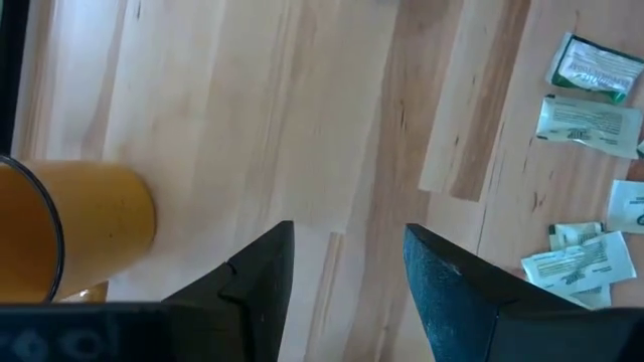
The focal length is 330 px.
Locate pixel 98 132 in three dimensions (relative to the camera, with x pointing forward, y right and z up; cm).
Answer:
(28.8, -20.2, 4.6)

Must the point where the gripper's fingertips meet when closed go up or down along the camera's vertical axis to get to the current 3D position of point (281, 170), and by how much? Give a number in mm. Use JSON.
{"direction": "up", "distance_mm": 30}

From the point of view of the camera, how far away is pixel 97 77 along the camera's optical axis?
0.29m

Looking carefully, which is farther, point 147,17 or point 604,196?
point 147,17

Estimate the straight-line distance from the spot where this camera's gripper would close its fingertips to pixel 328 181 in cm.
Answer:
14.8

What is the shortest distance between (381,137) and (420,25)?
0.283ft

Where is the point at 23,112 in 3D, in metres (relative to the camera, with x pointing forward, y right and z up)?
(0.300, -0.279, 0.067)

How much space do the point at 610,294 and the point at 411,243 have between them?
8.62 inches

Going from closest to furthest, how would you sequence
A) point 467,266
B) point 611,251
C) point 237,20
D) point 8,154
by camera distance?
point 467,266, point 611,251, point 237,20, point 8,154

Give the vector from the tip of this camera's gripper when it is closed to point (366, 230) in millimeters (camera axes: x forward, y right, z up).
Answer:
(143, 23, -17)

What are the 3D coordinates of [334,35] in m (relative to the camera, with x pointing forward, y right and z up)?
(0.250, 0.008, 0.114)

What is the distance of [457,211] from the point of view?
9.47 inches

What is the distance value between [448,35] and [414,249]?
198 millimetres

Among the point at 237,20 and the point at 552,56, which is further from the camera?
the point at 237,20

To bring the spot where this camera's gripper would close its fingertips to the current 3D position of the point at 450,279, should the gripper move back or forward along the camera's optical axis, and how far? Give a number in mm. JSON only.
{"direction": "back", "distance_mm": 34}

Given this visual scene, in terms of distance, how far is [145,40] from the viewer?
27.6 centimetres

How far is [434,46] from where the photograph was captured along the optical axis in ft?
0.78

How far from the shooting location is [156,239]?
0.28 meters

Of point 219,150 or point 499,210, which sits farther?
point 219,150

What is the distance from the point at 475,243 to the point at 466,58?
0.444 ft

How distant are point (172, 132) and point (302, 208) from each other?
0.425ft

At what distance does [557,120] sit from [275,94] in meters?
0.21

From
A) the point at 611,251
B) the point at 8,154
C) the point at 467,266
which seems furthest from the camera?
the point at 8,154

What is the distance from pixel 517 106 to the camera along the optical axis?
0.23m

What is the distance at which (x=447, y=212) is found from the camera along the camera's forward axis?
242 millimetres

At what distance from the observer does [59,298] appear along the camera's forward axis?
20.2 cm

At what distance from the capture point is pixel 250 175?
26.7cm
